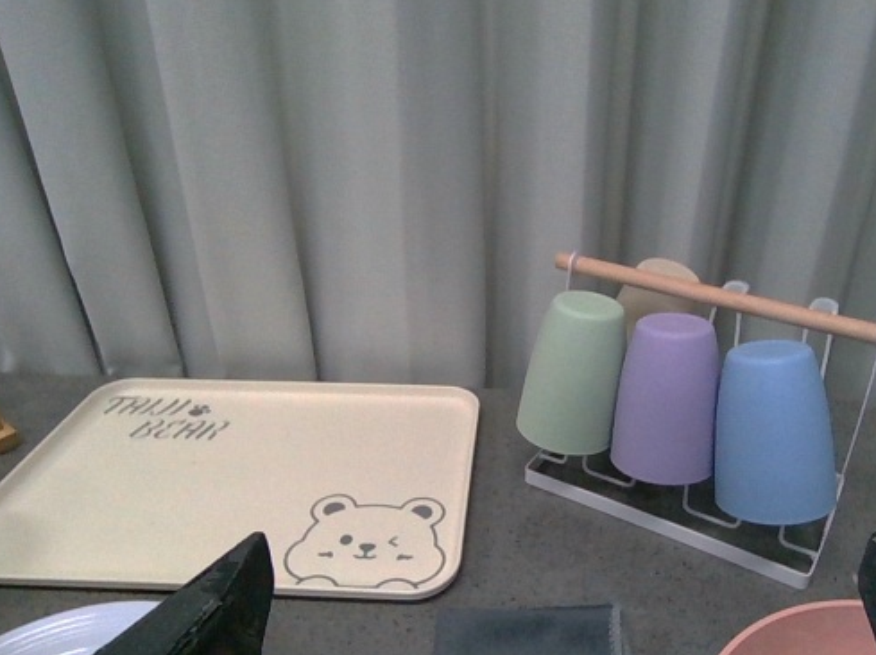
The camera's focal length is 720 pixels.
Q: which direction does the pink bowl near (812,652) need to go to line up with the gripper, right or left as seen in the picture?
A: Left.
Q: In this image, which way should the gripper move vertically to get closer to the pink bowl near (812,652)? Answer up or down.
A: Down.
